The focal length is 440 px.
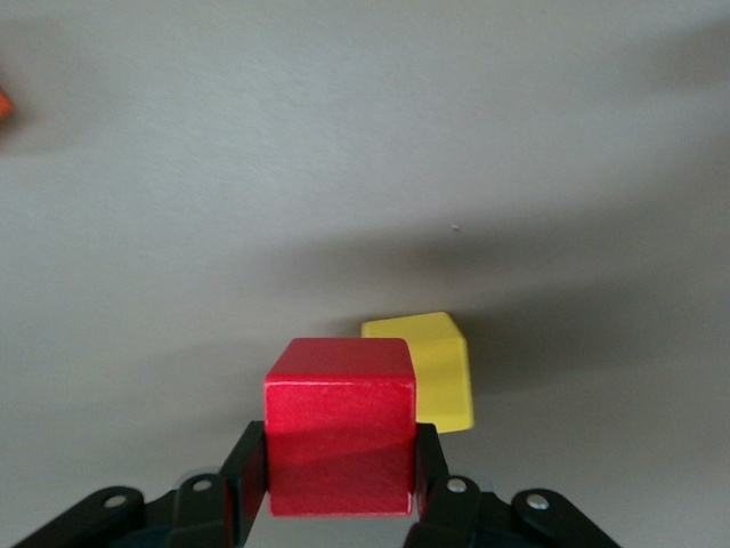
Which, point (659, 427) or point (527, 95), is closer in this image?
point (527, 95)

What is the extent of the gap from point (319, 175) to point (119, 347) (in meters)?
0.153

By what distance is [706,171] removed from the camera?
23.8 centimetres

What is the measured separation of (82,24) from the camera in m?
0.217

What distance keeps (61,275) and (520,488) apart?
302mm

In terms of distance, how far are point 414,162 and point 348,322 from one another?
0.313 feet

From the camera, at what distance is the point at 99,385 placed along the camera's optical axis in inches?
10.18

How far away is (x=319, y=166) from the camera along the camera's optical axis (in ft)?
0.768

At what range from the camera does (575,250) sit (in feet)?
0.808

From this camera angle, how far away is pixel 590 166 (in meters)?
0.236

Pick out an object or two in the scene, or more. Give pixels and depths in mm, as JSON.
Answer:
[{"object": "small matte deep-red cube", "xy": [341, 424], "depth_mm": 141}, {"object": "small matte bright-yellow cube", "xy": [432, 368], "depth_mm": 209}]

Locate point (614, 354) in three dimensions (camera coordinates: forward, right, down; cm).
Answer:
(26.0, 14.6, 4.5)

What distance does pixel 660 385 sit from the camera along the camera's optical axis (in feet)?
0.870

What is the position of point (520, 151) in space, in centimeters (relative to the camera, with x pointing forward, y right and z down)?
(23.4, 8.1, -6.8)

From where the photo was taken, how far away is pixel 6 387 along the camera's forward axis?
258mm

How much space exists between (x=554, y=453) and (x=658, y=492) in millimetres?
76

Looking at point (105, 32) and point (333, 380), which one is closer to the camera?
point (333, 380)

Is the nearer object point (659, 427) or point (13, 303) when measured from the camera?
point (13, 303)
